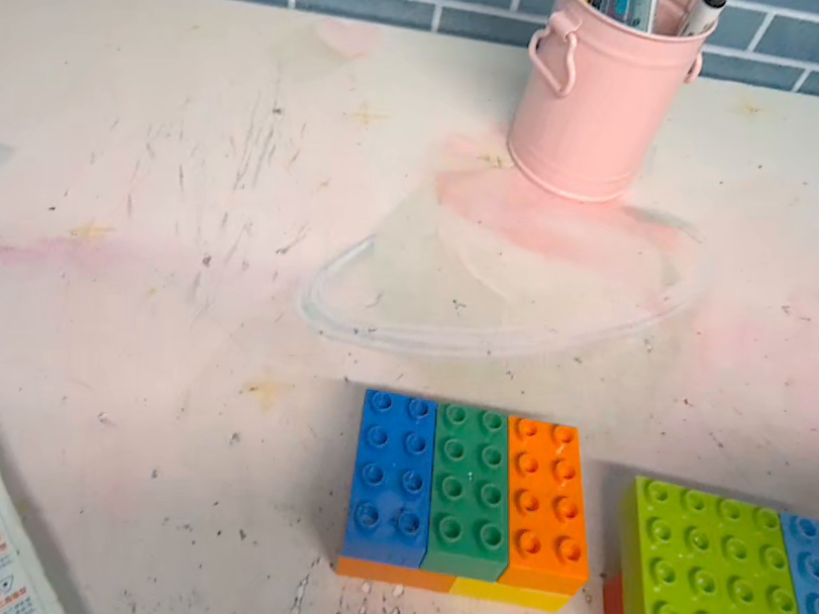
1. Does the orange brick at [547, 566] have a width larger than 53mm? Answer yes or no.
No
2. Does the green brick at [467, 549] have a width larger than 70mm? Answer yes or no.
No
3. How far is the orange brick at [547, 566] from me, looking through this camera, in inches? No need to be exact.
10in
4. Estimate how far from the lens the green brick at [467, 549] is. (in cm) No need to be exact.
26cm
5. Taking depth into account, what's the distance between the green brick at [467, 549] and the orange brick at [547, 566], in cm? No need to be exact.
3cm
